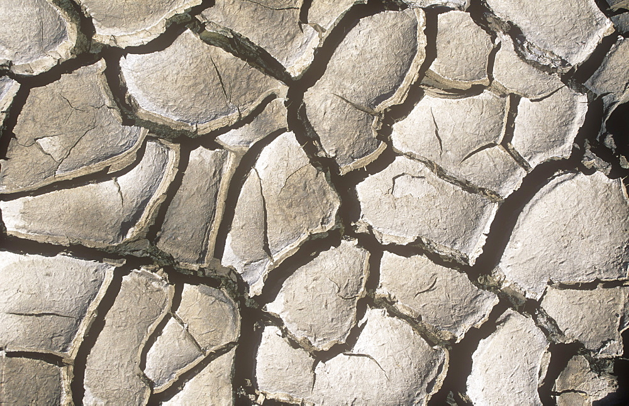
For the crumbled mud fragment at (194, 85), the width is 3.2 inches.
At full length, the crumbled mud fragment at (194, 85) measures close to 5.5 inches.
